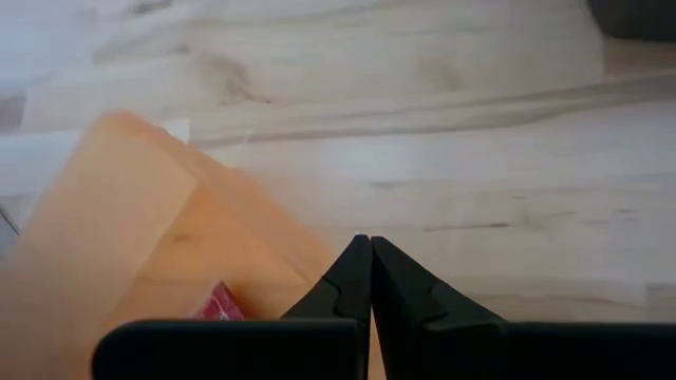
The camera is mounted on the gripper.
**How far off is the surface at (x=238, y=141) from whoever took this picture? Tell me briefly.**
Estimated at 203 mm.

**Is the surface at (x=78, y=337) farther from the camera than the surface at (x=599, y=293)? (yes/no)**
yes

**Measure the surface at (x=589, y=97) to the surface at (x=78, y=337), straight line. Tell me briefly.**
Looks like 311 mm.

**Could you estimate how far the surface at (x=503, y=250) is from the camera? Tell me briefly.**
It's roughly 156 mm from the lens.

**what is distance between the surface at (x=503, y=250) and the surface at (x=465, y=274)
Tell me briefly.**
I'd say 20 mm.

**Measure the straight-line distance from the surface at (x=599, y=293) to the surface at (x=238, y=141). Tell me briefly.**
roughly 194 mm

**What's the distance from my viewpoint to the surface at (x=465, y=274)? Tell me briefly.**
It's about 159 mm away.

